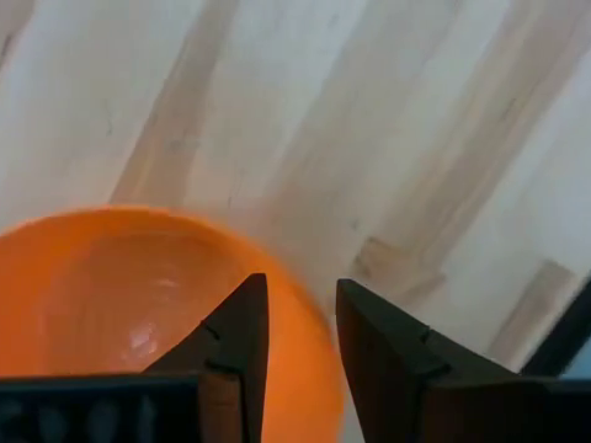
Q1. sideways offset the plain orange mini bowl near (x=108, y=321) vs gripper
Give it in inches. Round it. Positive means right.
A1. -3

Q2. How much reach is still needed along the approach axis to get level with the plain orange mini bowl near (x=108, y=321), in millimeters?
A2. 31

